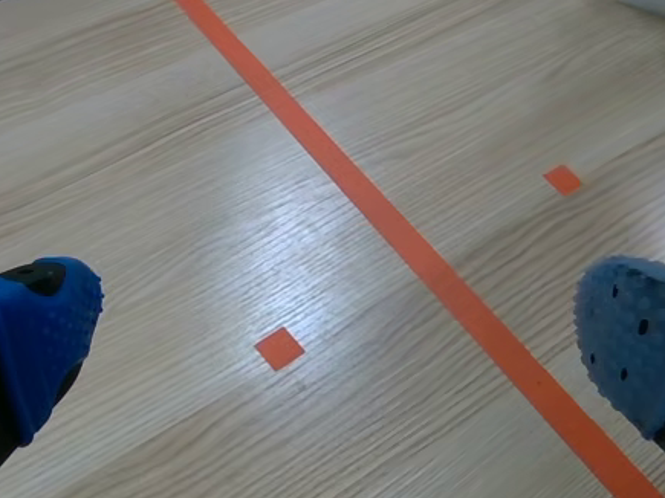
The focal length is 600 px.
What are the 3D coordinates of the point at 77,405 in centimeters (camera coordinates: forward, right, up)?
(30.2, -13.3, -8.2)

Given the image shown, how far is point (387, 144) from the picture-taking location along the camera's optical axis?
401 millimetres

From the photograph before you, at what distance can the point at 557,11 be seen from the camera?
475 millimetres

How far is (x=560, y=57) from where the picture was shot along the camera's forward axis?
0.449 metres

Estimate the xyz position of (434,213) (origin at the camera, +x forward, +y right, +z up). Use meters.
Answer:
(0.373, 0.062, 0.022)

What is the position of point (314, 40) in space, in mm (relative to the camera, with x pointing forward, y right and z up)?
(452, -14, 156)

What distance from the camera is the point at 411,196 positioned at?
14.95 inches

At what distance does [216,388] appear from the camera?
0.310m

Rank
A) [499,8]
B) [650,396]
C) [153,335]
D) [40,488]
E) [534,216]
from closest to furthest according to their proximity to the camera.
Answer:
[650,396], [40,488], [153,335], [534,216], [499,8]

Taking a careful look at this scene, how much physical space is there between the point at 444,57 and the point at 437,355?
0.232m

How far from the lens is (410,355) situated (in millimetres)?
325

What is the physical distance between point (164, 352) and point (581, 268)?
0.242 m

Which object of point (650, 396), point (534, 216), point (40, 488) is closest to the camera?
point (650, 396)

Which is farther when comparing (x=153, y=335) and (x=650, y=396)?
(x=153, y=335)

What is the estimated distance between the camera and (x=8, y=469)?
0.925 feet

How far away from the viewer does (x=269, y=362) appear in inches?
12.56

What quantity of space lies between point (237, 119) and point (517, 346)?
0.230 meters

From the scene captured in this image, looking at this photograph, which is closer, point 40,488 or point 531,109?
point 40,488

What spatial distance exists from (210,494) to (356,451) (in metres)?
0.074

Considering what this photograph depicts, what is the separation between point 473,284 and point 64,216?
0.820 ft

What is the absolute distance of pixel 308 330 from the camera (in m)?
0.329

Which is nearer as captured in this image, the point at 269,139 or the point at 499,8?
the point at 269,139

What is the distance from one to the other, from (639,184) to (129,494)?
13.75 inches
